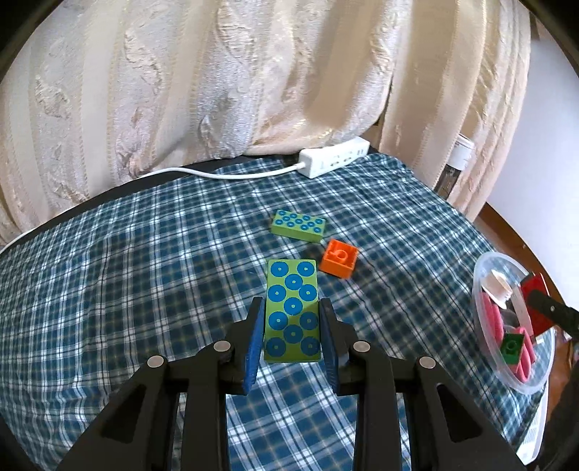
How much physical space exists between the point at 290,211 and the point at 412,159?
0.43 metres

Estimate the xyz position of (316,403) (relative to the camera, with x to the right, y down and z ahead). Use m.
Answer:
(0.020, 0.125, 0.145)

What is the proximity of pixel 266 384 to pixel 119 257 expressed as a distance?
22.6 centimetres

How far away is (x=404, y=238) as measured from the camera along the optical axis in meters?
0.28

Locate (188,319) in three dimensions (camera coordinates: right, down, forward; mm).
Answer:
(-95, 69, 184)

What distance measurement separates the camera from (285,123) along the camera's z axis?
0.37m

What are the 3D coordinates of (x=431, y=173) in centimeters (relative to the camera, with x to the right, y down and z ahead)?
(38.2, -19.8, 49.7)

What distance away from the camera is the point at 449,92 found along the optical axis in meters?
0.33

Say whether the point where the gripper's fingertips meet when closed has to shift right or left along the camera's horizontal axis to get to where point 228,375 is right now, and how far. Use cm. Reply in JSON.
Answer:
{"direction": "left", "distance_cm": 2.2}

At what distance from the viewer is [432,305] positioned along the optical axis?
0.21 metres

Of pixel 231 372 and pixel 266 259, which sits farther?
pixel 266 259

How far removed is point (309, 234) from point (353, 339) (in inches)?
7.07

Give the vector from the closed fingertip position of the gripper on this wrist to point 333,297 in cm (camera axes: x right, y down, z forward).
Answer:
(4.3, 1.7, 8.6)

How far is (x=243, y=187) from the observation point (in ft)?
1.09

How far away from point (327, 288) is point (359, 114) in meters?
0.27

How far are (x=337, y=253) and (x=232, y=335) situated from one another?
0.538 ft

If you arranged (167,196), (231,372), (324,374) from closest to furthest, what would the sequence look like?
(231,372) → (324,374) → (167,196)

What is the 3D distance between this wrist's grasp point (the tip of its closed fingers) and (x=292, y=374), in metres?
0.08

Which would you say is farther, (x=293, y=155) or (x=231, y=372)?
(x=293, y=155)

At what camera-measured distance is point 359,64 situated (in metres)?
0.26

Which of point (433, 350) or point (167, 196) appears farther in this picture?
point (167, 196)

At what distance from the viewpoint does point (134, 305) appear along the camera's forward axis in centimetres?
18.4

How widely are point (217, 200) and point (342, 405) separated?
0.29 m

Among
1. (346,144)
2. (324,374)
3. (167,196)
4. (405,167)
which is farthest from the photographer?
(405,167)

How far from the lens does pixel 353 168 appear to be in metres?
0.41

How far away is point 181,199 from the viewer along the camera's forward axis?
0.30m

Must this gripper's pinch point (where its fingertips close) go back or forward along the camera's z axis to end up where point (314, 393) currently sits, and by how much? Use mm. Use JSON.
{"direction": "forward", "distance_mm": 20}
